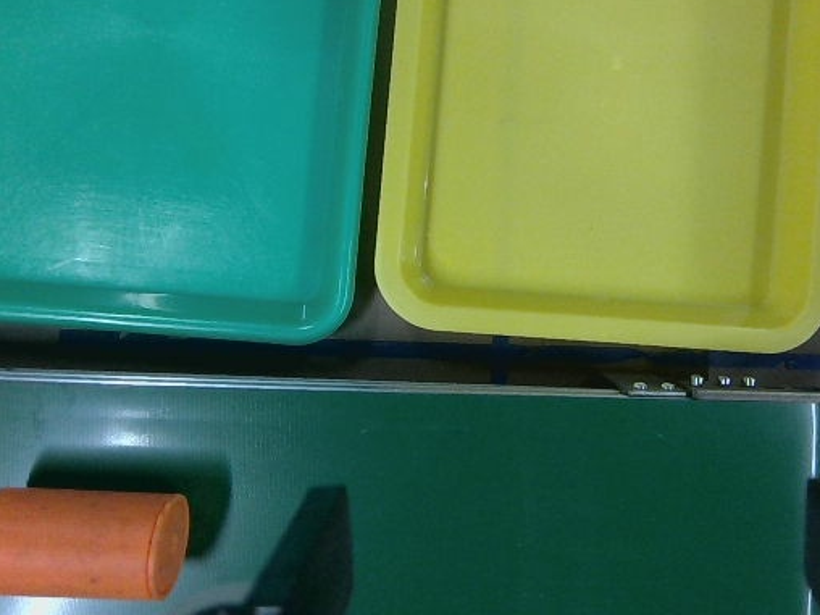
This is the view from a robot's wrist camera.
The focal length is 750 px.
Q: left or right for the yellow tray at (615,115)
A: right
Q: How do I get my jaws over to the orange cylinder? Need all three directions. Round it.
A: Shift 8 in to the left, 4 in down and 6 in forward.
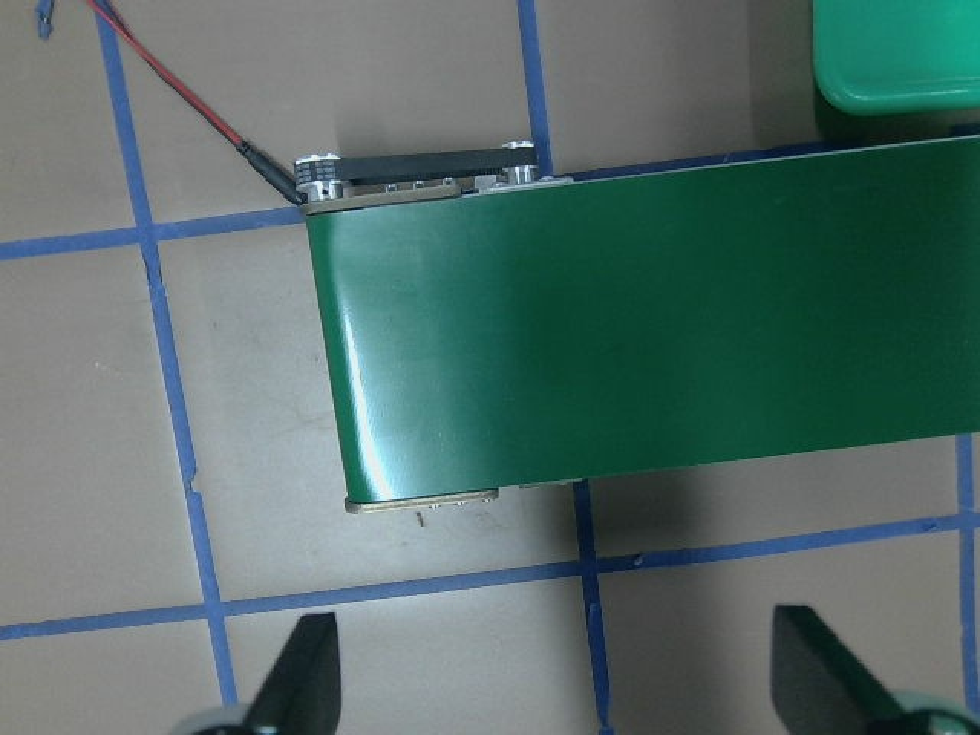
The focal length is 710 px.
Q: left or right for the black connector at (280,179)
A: left
